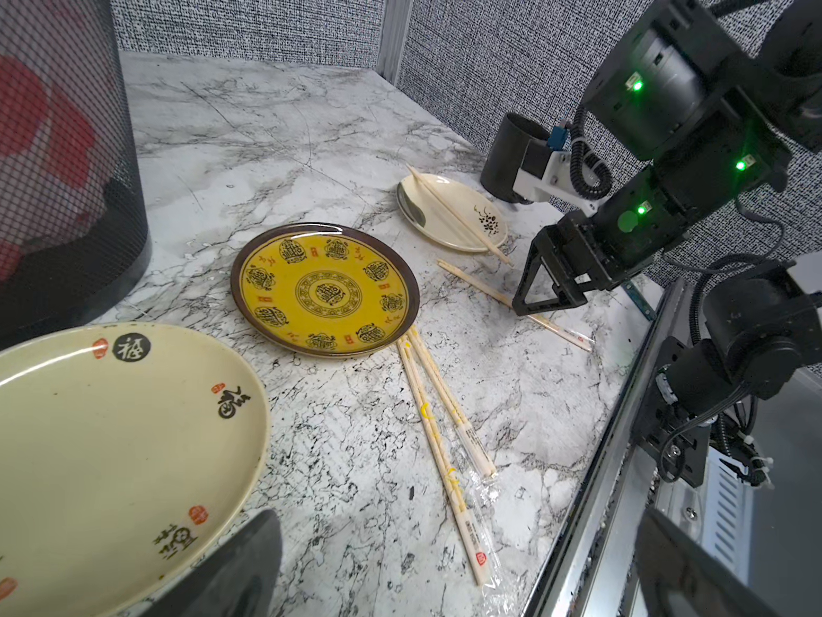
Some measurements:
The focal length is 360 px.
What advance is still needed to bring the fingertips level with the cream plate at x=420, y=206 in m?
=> About 0.396 meters
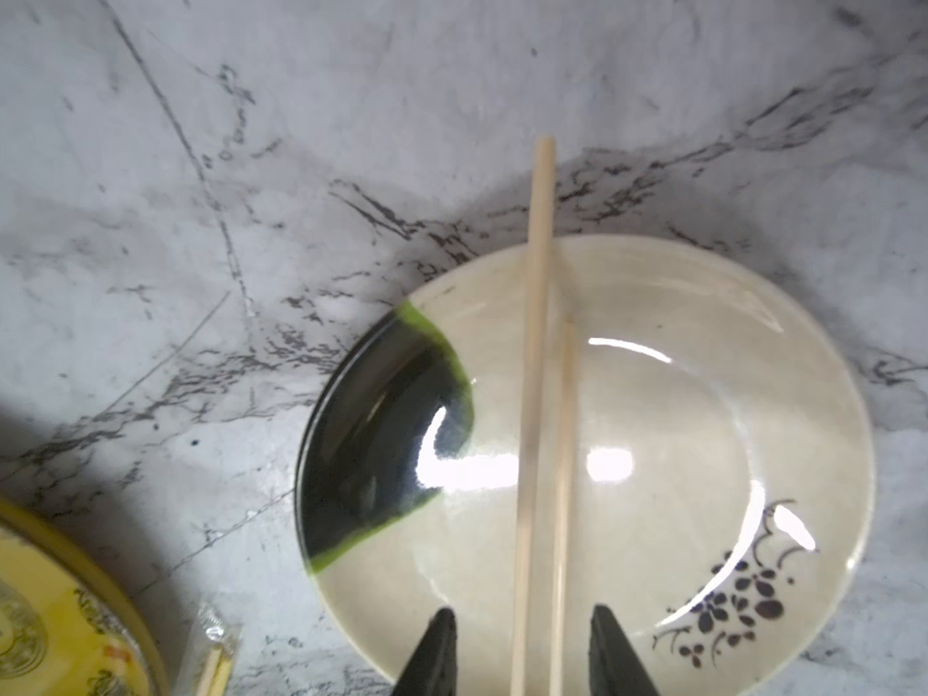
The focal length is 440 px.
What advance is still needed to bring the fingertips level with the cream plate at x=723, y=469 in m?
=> About 0.041 meters
